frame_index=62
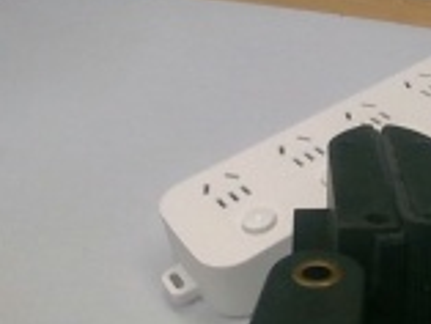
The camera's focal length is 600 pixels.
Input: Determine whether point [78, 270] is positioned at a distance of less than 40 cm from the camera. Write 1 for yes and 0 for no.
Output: 1
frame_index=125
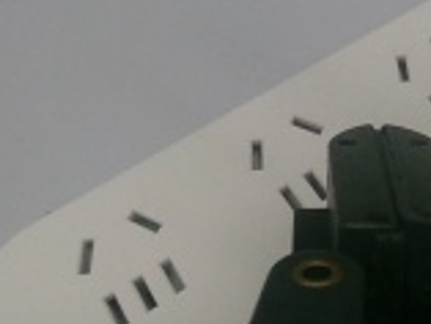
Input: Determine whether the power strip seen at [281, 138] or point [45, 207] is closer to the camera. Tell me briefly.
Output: It's the power strip seen at [281, 138].
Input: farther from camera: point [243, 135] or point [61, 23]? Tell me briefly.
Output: I think point [61, 23].
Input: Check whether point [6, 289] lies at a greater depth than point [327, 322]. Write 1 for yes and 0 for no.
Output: 1
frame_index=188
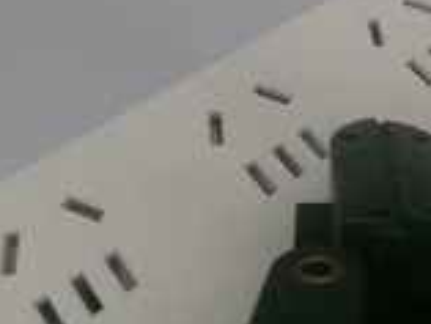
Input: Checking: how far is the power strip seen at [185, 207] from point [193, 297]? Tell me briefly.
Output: My estimate is 1.7 cm.
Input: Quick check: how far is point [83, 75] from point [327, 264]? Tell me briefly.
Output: I get 11.2 cm.
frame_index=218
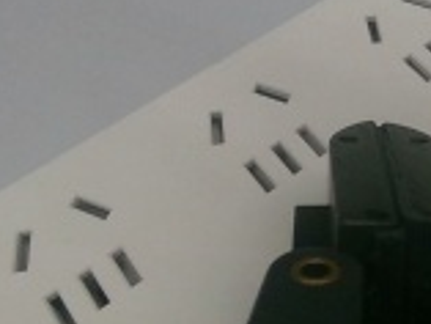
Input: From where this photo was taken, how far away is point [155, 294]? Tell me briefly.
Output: About 10.9 cm.
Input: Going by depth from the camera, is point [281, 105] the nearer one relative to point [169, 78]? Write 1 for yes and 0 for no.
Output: 1
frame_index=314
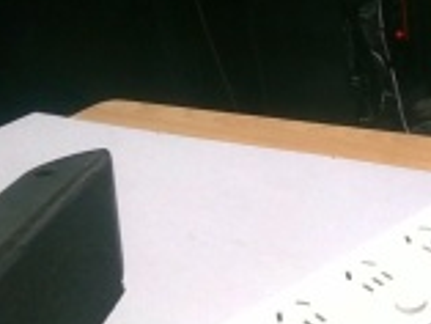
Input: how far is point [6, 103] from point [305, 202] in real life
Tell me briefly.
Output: Around 91.4 cm.
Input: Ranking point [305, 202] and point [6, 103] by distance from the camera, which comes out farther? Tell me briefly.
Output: Probably point [6, 103].
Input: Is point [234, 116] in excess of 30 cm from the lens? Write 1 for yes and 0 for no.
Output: 1
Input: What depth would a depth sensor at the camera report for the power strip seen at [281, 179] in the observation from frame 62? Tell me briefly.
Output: It's roughly 27.5 cm from the lens.
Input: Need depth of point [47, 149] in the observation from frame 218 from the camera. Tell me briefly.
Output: I'd estimate 16.4 cm.
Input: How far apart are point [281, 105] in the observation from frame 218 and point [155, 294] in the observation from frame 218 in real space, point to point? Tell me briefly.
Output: It comes to 4.6 cm.
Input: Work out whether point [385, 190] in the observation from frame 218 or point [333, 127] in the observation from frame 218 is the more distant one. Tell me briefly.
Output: That would be point [333, 127] in the observation from frame 218.
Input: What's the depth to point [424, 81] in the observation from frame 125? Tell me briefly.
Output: Roughly 14.2 cm from the viewpoint.
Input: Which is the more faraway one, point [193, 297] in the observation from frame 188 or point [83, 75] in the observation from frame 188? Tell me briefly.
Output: I think point [83, 75] in the observation from frame 188.
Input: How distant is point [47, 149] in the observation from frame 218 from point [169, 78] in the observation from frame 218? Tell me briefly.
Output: Straight line: 3.7 cm.
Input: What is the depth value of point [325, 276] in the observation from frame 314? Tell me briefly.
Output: Close to 29.9 cm.
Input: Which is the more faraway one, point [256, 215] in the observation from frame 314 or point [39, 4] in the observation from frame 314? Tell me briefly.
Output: Point [39, 4] in the observation from frame 314.
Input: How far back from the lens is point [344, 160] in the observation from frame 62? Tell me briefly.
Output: The depth is 9.4 cm.
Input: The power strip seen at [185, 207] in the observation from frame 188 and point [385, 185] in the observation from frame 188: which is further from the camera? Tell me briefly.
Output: The power strip seen at [185, 207] in the observation from frame 188 lies farther out.
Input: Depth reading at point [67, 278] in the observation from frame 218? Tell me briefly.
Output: Around 11.2 cm.
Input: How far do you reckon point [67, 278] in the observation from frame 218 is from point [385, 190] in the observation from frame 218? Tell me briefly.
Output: approx 6.1 cm
